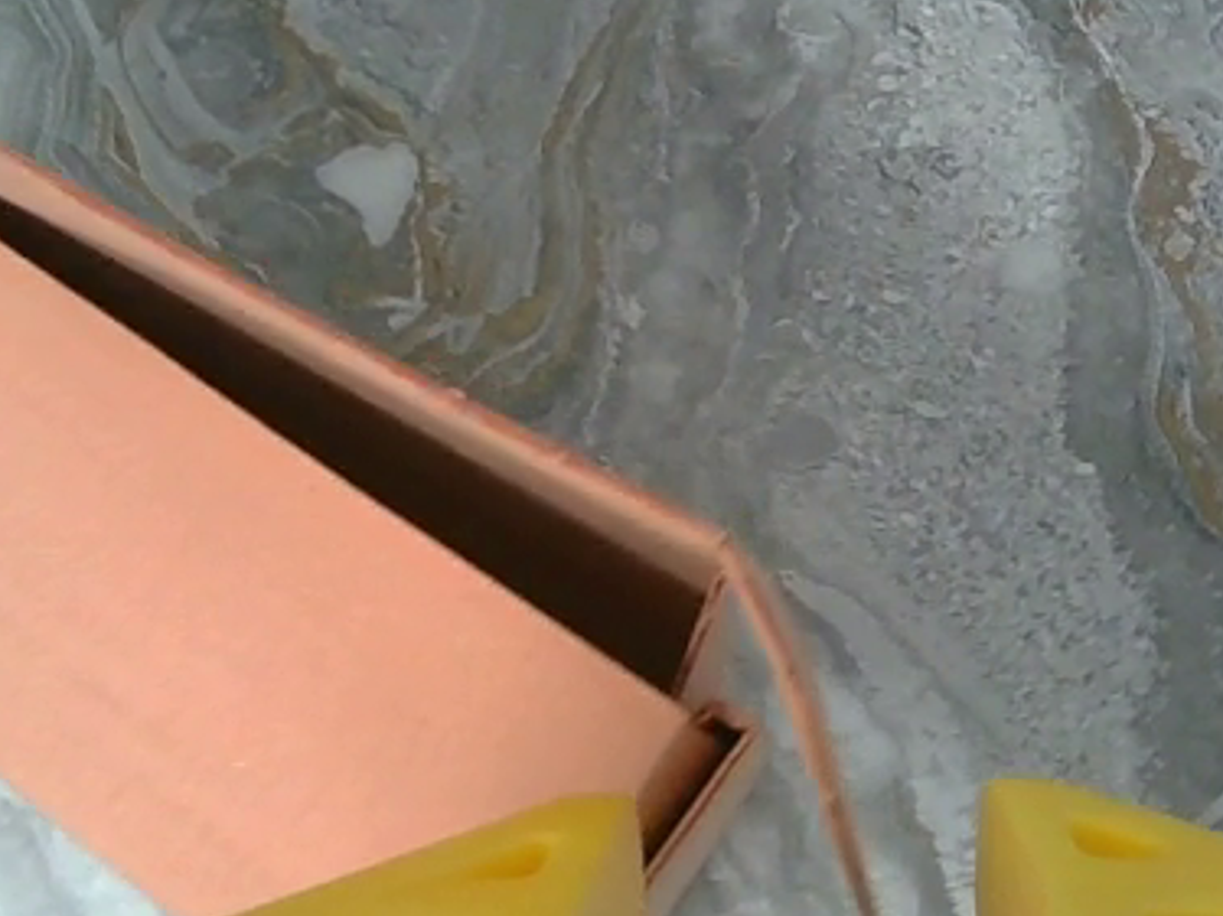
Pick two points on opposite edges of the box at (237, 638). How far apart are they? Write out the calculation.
Real size ~ 4.9 cm
Endpoints: (117, 865), (387, 359)
Size in the image = sqrt((387 - 117)**2 + (865 - 359)**2) = 574 px
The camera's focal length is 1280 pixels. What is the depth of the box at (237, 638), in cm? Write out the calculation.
Depth = focal length * real size / size in the image = 1280 * 4.9 / 574 = 10.9 cm
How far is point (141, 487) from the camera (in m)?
0.116
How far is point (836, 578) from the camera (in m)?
0.222
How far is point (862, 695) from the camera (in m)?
0.215
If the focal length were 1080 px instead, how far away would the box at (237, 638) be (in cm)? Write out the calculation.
Depth = focal length * real size / size in the image = 1080 * 4.9 / 574 = 9.2 cm
